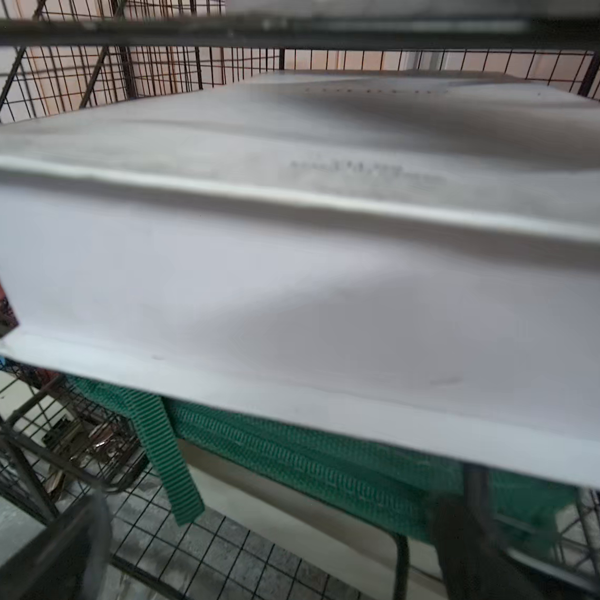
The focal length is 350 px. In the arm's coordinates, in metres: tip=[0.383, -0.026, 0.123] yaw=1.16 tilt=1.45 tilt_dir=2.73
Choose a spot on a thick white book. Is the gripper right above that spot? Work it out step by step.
Thick white book: pixel (336, 301)
Spot straight below the gripper: (276, 513)
Offset right in the picture: about 0.013 m
Offset up in the picture: about 0.007 m
Picture right, in the arm's axes = (cos(yaw), sin(yaw)) = (cos(1.16), sin(1.16)) = (0.399, 0.917)
Picture up, in the arm's axes = (-sin(yaw), cos(yaw)) = (-0.917, 0.399)
Move = offset right * picture right + offset up * picture up = 0.013 * (0.399, 0.917) + 0.007 * (-0.917, 0.399) = (-0.001, 0.015) m
Goal = tip + move = (0.383, -0.026) + (-0.001, 0.015) = (0.382, -0.011) m
Length of the move = sqrt((-0.001)^2 + 0.015^2) = 0.015 m
Lined up (within 0.02 m)? 0.015 < 0.02, so yes
